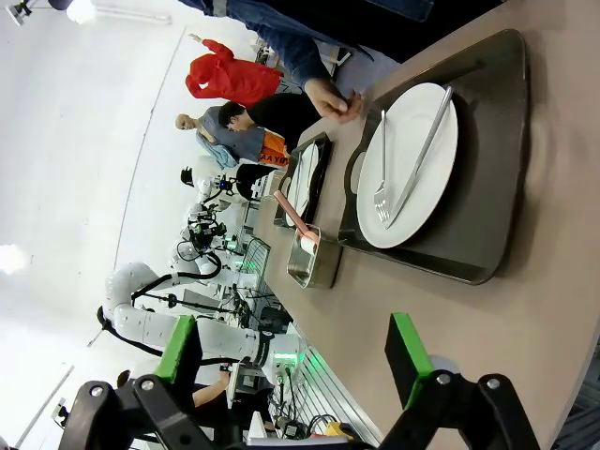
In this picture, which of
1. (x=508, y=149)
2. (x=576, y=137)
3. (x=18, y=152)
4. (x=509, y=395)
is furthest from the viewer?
(x=18, y=152)

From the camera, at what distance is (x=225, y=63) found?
9.703 ft

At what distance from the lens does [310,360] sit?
104.0 cm

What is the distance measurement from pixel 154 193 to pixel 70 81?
2158 millimetres

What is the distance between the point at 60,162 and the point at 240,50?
120.07 inches

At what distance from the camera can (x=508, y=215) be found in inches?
11.49

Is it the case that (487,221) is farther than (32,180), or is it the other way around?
(32,180)

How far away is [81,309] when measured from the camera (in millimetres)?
4331

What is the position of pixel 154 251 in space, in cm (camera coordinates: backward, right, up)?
(-459.7, -212.8, -29.3)

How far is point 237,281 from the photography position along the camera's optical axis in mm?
2261

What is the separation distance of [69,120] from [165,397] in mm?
5194

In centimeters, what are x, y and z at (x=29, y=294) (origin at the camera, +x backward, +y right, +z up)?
(-397.5, -419.4, -97.8)

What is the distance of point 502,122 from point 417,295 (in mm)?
239

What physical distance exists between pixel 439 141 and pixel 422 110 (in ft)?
0.263

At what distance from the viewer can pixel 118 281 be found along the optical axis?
3.365 feet

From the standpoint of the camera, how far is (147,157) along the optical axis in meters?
4.335

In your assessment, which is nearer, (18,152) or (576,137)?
(576,137)

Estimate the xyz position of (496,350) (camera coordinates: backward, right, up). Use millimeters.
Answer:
(-272, 185, -113)

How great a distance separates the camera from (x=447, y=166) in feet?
1.265

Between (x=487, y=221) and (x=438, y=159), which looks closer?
(x=487, y=221)

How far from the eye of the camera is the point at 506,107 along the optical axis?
1.049ft

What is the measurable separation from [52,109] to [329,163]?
15.929 feet

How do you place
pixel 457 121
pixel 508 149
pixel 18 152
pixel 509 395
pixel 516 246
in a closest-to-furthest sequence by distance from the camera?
pixel 509 395 < pixel 516 246 < pixel 508 149 < pixel 457 121 < pixel 18 152
